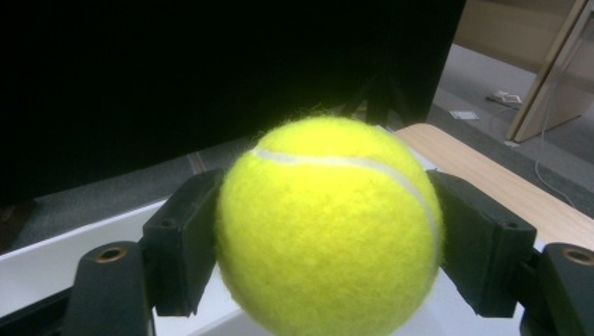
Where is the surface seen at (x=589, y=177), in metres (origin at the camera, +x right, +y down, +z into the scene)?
(1.291, 0.042, 1.336)

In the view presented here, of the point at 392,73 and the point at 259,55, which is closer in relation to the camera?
the point at 259,55

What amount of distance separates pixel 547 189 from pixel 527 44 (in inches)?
25.88

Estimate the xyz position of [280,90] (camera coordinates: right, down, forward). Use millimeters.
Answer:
(-64, -317, 1247)

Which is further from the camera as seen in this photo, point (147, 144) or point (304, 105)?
point (304, 105)

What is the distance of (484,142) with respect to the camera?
1539 millimetres

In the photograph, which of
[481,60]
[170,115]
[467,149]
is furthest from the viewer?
[481,60]

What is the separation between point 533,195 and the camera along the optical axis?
1.172 feet

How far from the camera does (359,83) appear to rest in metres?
1.40

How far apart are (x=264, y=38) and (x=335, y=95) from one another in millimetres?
453

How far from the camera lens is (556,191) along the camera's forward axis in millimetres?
1271

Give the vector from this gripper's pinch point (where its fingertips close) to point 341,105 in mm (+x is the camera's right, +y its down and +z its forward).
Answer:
(202, -300, 1332)

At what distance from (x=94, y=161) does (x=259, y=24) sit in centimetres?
76.7

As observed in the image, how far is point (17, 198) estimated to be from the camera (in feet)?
3.49

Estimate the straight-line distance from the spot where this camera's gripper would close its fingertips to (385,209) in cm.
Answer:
5.2

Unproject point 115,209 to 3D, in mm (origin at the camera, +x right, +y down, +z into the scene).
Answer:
(-724, 167, 1212)

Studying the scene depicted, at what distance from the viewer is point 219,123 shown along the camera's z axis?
1219 millimetres

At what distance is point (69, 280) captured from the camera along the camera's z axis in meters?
0.19

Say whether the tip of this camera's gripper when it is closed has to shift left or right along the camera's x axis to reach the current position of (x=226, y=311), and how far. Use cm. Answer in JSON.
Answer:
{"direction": "left", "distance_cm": 6.4}

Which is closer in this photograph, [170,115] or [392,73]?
[170,115]

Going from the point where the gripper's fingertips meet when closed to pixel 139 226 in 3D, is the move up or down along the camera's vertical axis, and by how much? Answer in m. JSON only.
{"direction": "down", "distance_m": 0.032}

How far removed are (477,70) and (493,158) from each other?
1.07m

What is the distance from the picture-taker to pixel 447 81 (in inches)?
82.15

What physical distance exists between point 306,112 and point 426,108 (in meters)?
0.54

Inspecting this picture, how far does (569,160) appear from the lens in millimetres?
1417

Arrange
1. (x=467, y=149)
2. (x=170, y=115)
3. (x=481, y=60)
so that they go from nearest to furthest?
(x=467, y=149)
(x=170, y=115)
(x=481, y=60)
